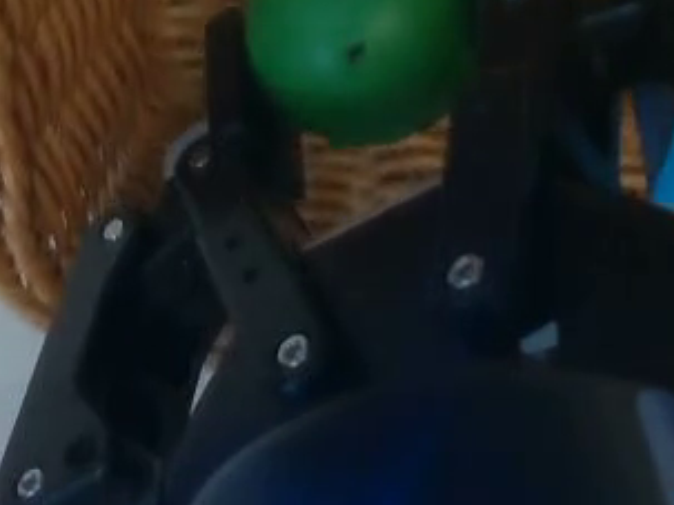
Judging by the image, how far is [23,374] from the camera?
38.9 centimetres

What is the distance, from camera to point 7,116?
258mm

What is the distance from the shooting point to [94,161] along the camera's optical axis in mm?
292

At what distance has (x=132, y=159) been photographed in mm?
302

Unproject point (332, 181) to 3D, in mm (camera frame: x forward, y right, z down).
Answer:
(311, -1, -16)

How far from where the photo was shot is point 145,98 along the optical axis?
12.09 inches

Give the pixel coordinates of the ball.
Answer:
(354, 50)

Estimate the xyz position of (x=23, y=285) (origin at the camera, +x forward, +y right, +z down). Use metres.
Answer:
(0.281, -0.066, 0.007)

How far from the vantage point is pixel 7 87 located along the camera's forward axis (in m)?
0.255

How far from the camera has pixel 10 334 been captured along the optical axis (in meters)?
0.379

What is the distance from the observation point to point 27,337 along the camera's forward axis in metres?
0.379
